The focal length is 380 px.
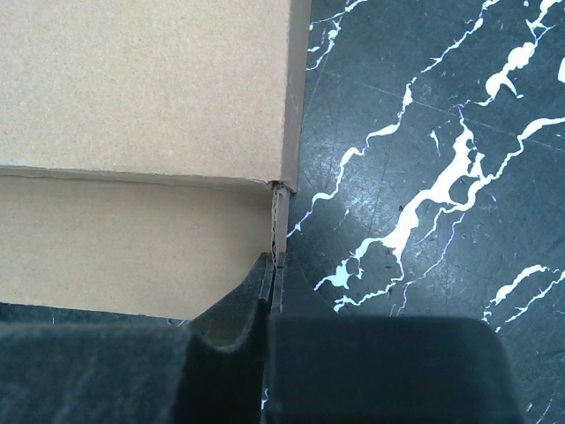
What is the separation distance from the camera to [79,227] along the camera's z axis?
15.9 cm

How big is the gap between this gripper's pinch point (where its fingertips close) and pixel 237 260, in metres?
0.017

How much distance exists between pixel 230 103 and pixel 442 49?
0.361 ft

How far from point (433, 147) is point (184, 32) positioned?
112 millimetres

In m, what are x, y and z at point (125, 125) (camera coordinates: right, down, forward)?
(-0.045, -0.025, 0.112)

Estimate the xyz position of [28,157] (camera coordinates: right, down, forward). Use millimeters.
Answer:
(-74, -16, 114)

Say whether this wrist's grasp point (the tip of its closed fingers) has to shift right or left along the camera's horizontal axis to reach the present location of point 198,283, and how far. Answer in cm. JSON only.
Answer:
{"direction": "left", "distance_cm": 3.2}

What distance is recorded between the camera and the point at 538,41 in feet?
0.532

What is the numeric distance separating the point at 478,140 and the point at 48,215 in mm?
185

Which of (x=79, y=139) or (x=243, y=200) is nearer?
(x=79, y=139)

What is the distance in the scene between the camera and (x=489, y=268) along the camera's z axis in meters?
0.163

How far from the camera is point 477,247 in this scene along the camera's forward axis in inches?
6.45

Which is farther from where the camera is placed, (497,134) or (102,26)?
(497,134)

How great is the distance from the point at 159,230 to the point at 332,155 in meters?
0.080

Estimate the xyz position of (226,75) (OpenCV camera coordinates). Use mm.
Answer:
(-16, -39, 110)

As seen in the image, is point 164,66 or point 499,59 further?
point 499,59

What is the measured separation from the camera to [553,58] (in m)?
0.162

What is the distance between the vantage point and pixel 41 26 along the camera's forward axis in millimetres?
113

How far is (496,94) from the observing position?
6.44 inches

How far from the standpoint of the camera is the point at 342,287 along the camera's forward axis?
169 mm

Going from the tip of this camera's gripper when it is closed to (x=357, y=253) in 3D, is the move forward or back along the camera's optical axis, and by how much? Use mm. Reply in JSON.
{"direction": "forward", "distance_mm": 19}

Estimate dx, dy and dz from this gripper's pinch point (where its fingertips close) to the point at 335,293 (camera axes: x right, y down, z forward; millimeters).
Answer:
(26, 17, 20)

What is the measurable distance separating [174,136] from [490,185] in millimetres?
133

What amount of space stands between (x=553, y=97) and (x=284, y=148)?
0.130m

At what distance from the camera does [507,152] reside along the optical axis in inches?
6.42
